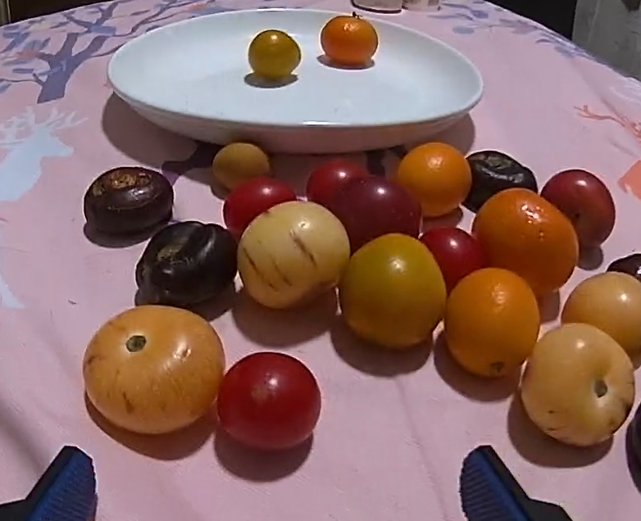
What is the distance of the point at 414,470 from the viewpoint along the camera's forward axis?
142 mm

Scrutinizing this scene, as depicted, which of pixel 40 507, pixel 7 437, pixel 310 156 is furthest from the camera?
pixel 310 156

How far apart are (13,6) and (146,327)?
143.2cm

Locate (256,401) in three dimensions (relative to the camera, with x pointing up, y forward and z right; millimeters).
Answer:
(-37, 129, -17)

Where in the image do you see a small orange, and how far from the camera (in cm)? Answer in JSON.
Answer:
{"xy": [350, 38], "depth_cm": 37.1}

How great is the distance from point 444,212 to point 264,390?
14.4cm

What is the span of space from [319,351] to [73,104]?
290 millimetres

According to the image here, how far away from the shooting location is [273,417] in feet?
0.42

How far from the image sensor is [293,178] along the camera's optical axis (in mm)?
260

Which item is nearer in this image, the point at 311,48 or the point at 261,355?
the point at 261,355

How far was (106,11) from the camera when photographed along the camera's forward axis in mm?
584

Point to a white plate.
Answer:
[152, 99]

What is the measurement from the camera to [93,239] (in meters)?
0.22

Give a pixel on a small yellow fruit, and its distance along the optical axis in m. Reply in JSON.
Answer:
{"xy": [274, 53], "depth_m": 0.340}

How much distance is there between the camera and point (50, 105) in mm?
339

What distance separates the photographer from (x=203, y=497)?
0.13 meters

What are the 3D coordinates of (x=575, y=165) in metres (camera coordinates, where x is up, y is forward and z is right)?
(0.068, 0.312, 0.175)

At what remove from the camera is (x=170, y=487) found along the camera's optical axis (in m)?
0.13

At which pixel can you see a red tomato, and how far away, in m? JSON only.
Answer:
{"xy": [269, 400], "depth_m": 0.129}

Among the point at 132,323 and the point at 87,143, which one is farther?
the point at 87,143

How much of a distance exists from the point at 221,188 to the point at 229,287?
2.98 inches
